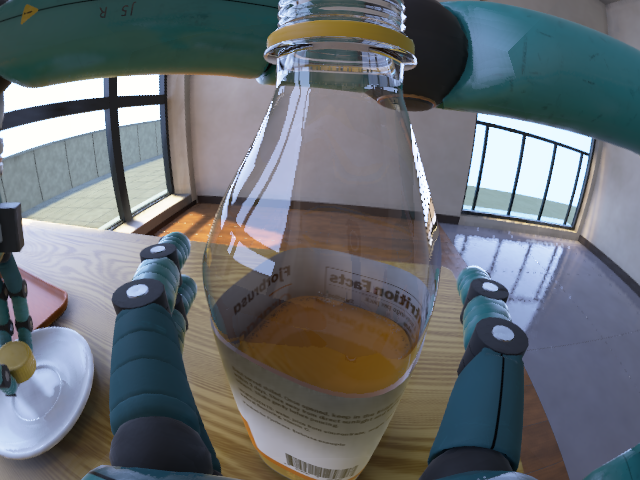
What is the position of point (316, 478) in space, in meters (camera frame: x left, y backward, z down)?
(0.002, -0.106, 0.122)

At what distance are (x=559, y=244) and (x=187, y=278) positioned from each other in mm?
3413

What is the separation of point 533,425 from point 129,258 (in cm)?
139.9

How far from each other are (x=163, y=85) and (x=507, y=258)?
3.576m

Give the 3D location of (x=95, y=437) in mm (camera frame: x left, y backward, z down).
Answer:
(174, -125, 153)

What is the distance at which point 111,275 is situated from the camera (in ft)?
1.056

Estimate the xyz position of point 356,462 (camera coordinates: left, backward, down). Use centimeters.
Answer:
(-1.6, -9.2, 9.6)

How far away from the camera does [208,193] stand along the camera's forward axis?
282.1 centimetres

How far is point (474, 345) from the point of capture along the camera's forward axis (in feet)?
0.242

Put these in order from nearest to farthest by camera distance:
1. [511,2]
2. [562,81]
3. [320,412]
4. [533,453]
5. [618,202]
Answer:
[320,412], [562,81], [533,453], [511,2], [618,202]

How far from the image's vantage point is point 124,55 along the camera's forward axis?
95 millimetres

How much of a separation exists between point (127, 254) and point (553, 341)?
1850mm

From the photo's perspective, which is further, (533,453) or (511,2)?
(511,2)

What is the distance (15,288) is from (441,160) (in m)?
2.709

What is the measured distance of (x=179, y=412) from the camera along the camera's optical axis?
0.128ft

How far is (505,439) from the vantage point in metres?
0.038

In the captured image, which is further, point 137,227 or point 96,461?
point 137,227

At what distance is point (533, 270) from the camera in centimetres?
177.6

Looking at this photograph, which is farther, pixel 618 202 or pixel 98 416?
pixel 618 202

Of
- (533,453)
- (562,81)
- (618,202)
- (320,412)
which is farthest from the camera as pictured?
(618,202)

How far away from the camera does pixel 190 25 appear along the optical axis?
9.8cm

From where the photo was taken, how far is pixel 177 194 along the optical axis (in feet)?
8.910

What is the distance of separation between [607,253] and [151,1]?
11.868 feet
